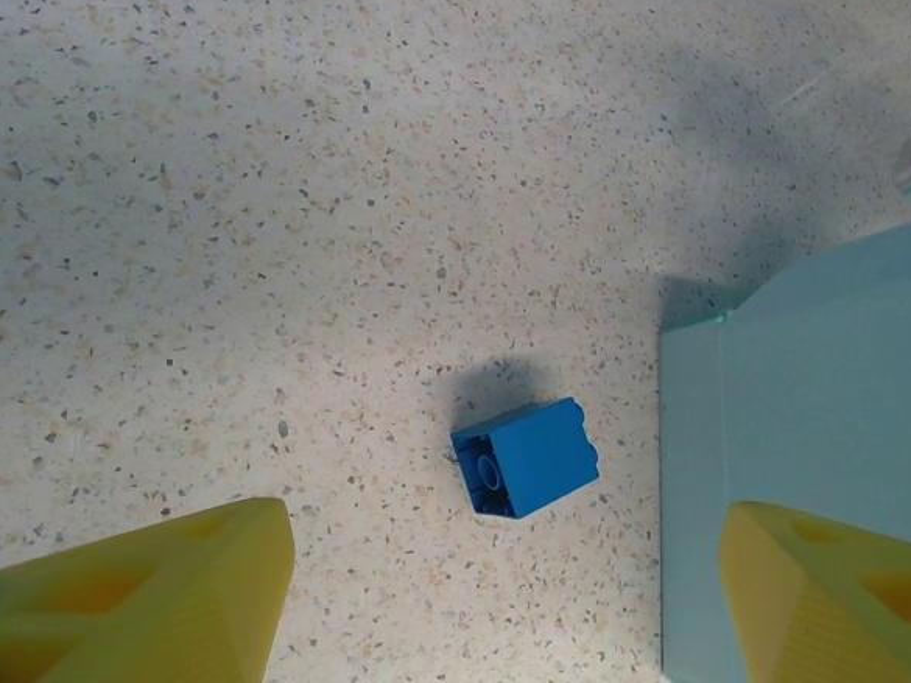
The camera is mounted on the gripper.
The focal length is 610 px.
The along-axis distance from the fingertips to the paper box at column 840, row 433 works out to 3.8 inches.
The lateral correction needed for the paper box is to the right.
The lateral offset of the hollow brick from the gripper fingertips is 0.3 inches to the right.
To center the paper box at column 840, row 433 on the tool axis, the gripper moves 4.5 inches to the right and 2.3 inches down.
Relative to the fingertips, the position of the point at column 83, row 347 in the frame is higher.
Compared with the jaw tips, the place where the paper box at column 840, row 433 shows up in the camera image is higher.
